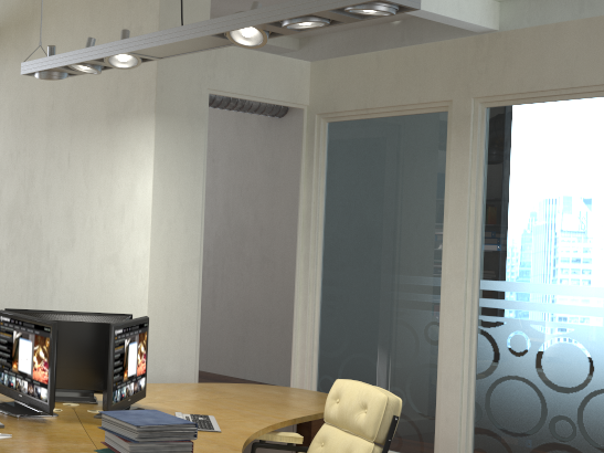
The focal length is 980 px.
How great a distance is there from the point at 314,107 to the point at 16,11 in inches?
116

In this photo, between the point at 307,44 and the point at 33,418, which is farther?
the point at 307,44

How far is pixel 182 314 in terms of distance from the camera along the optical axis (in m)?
7.93

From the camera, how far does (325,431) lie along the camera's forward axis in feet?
19.2

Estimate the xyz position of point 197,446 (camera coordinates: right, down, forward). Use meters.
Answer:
(-0.51, 1.09, 4.91)

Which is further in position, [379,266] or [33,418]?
[379,266]

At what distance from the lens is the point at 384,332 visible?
336 inches

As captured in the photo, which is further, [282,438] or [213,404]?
[213,404]

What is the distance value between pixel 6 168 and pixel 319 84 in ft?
9.77

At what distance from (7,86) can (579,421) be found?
5560mm

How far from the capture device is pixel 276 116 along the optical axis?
1311cm

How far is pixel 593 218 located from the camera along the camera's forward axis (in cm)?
750

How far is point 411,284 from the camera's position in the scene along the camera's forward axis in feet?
27.5

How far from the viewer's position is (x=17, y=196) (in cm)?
892

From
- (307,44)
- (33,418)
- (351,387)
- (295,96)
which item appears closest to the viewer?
(33,418)

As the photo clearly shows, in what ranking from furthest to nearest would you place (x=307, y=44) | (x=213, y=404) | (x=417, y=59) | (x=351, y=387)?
(x=307, y=44) > (x=417, y=59) > (x=213, y=404) > (x=351, y=387)

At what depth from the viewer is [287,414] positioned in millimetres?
6144

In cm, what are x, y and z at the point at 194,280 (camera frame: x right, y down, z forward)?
(-85, 43, 803)

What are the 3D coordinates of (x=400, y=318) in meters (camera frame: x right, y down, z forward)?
(0.75, 0.75, 8.44)

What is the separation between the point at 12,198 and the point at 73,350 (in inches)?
135

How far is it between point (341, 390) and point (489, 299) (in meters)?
2.43

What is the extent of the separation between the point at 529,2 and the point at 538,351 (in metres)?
4.68

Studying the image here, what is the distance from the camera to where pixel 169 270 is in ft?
25.7
